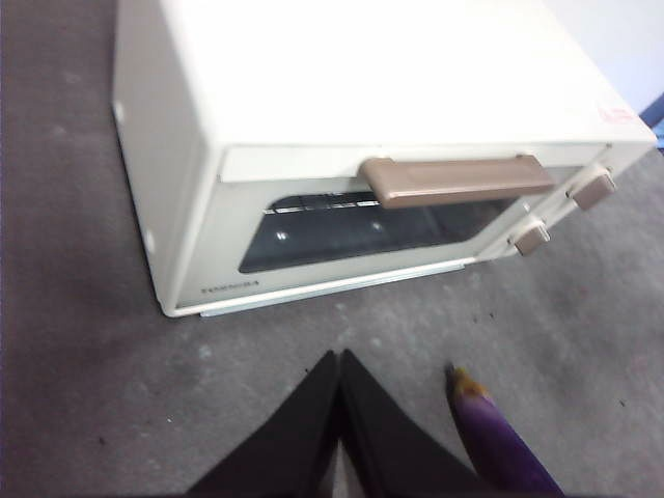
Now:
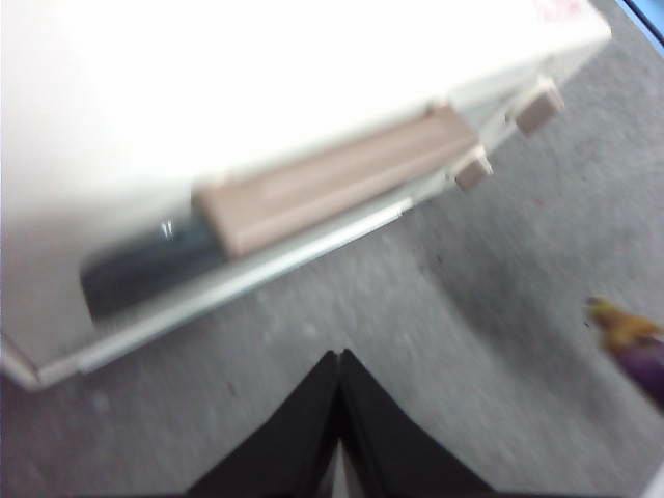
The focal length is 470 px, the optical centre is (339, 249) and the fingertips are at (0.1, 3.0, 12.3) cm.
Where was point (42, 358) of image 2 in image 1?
[188, 293]
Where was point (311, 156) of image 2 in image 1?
[438, 161]
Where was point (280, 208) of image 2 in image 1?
[418, 183]
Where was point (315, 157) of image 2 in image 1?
[441, 163]
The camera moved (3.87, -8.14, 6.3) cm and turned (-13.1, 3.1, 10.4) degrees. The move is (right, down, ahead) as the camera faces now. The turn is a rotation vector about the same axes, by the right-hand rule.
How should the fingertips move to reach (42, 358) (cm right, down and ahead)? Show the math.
Same point in image 1: (188, 293)
Lens distortion: small
With the camera's turn undone = (188, 293) rotated by (13.1, -3.1, -10.4) degrees = (161, 215)
Disparity in y = 215 - 358 = -143 px
Pixels from centre = 215 - 249 = -34 px
Depth = (focal length * move down - pixels from centre * move ahead) / disparity = (470 * (-8.14) - (-34) * 6.3) / (-143) = (-3825.8 - (-214.2)) / (-143) = -3611.6 / (-143) = 25.3 cm
Right of the camera = (x - centre x) * depth / focal length = (42 - 339) * 25.3 / 470 = -16.0 cm
Down from the camera = (y - centre y) * depth / focal length = (358 - 249) * 25.3 / 470 = 5.9 cm
Offset = (right, down, depth) - fingertips = (-16.0, 5.9, 25.3) - (0.1, 3.0, 12.3) = (-16.1, 2.9, 13.0) cm
Between the fingers? no
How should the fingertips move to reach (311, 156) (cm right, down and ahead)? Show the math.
Same point in image 1: (438, 161)
Lens distortion: small
With the camera's turn undone = (438, 161) rotated by (13.1, -3.1, -10.4) degrees = (390, 29)
Disparity in y = 29 - 156 = -127 px
Pixels from centre = 29 - 249 = -220 px
Depth = (focal length * move down - pixels from centre * move ahead) / disparity = (470 * (-8.14) - (-220) * 6.3) / (-127) = (-3825.8 - (-1386)) / (-127) = -2439.8 / (-127) = 19.2 cm
Right of the camera = (x - centre x) * depth / focal length = (311 - 339) * 19.2 / 470 = -1.1 cm
Down from the camera = (y - centre y) * depth / focal length = (156 - 249) * 19.2 / 470 = -3.8 cm
Offset = (right, down, depth) - fingertips = (-1.1, -3.8, 19.2) - (0.1, 3.0, 12.3) = (-1.2, -6.8, 6.9) cm
Between the fingers? no
